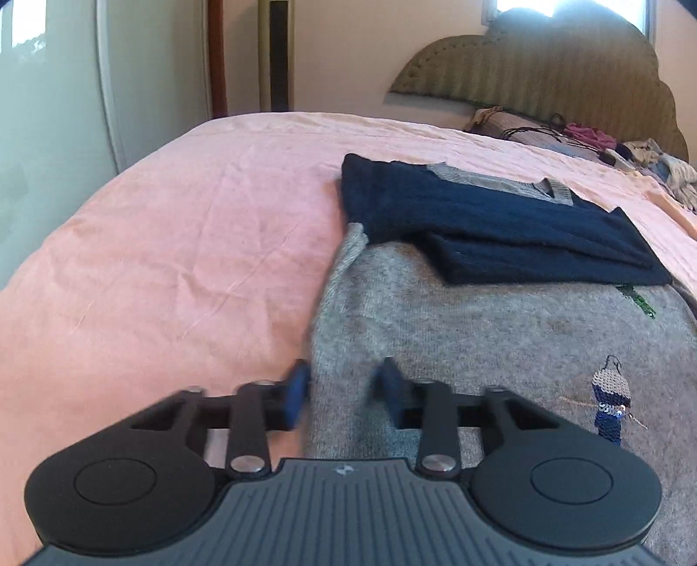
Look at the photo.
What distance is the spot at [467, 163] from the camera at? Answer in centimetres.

approximately 38.5 centimetres

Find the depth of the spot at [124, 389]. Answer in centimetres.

approximately 13.9 centimetres

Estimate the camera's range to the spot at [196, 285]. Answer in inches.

approximately 7.9 inches

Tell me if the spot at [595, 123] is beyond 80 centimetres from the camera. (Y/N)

Y

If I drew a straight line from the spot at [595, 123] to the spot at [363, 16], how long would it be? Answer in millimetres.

approximately 1214 millimetres

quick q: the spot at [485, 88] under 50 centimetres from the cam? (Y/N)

N

